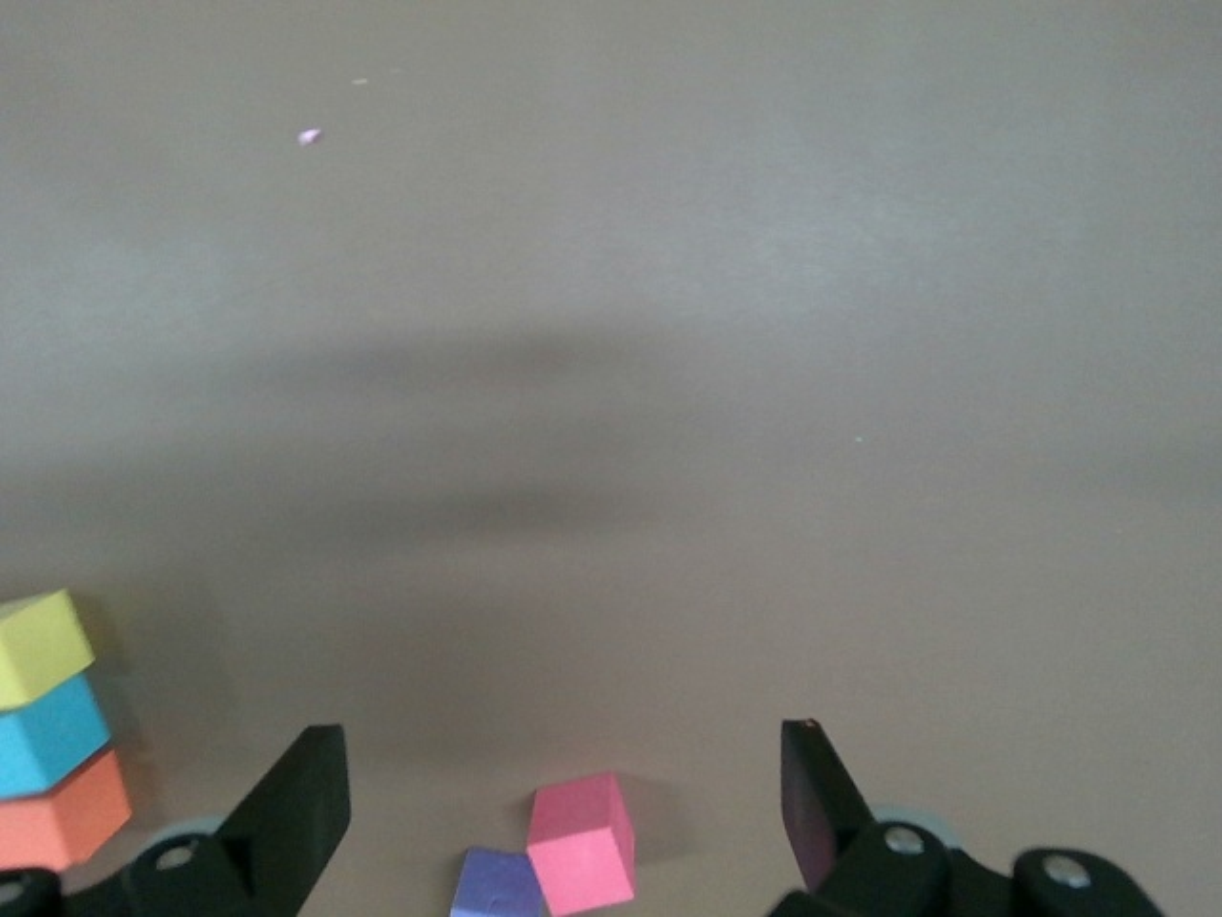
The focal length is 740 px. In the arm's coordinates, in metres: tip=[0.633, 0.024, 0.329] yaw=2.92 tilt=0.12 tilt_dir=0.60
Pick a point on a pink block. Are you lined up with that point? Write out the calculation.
Pink block: at (579, 841)
Where the gripper would land: (636, 449)
Error right in the image ≈ -0.036 m
Error up in the image ≈ -0.253 m
Image right, in the arm's axes = (cos(yaw), sin(yaw)) = (cos(2.92), sin(2.92)) = (-0.976, 0.220)
Image up, in the arm's axes = (-sin(yaw), cos(yaw)) = (-0.220, -0.976)
Move = error right × image right + error up × image up = -0.036 × (-0.976, 0.220) + (-0.253) × (-0.220, -0.976) = (0.091, 0.239) m
Goal = tip + move = (0.633, 0.024) + (0.091, 0.239) = (0.724, 0.263) m
Distance to move = √(0.091² + 0.239²) = 0.256 m
Lined up (within 0.02 m)? 0.256 ≥ 0.02, so no
